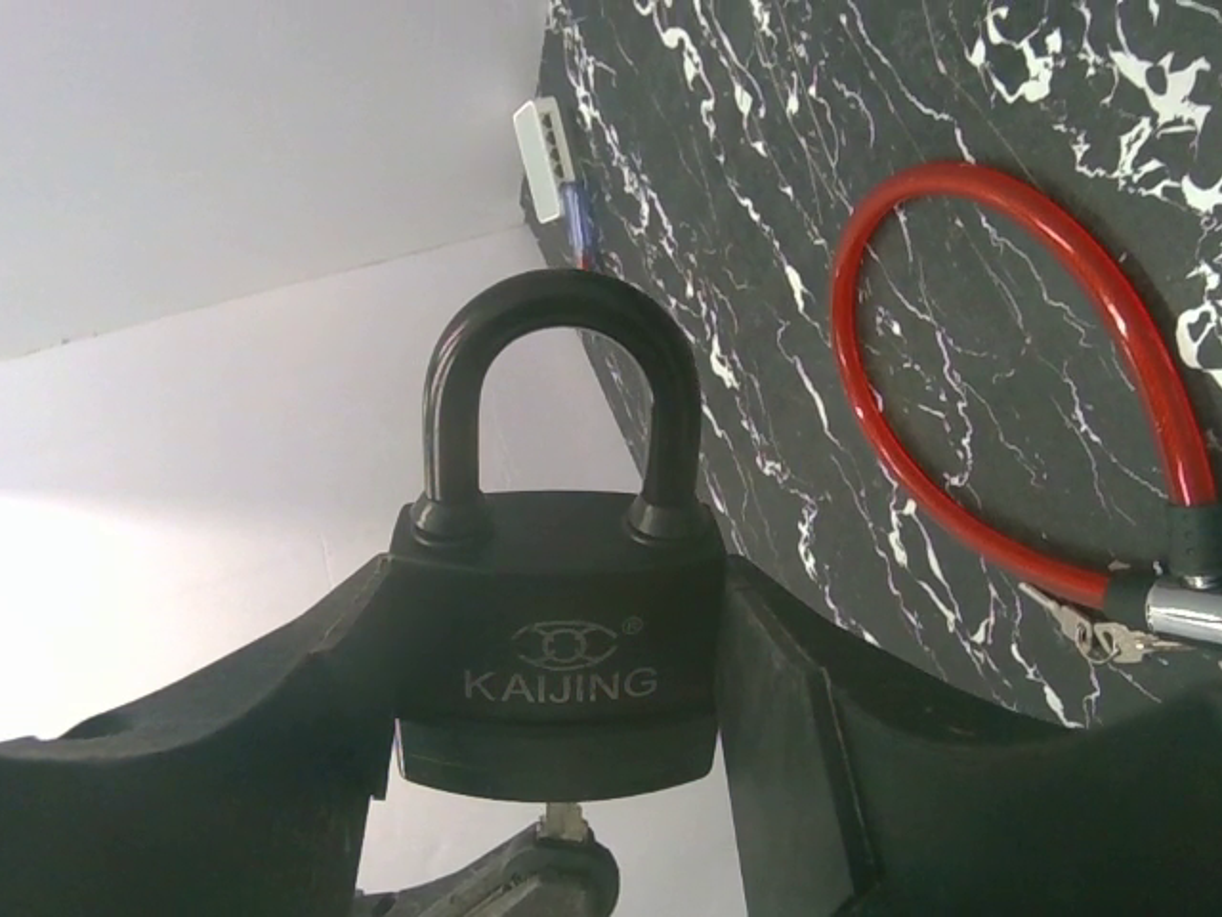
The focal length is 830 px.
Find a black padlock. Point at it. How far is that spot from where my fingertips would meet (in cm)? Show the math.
Where the fingertips would meet: at (563, 573), depth ≈ 14.9 cm
Black padlock: at (564, 581), depth ≈ 12.9 cm
Forward = object depth - fingertip depth = 12.9 - 14.9 = -2.0 cm
Right of the fingertips ≈ 0.0 cm
Down from the fingertips ≈ -0.1 cm
Total distance = √(forward² + right² + down²) = √((-2.0)² + 0.0² + (-0.1)²) = 2.0 cm
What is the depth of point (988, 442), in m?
0.38
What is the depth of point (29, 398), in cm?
83.4
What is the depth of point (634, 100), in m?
0.60
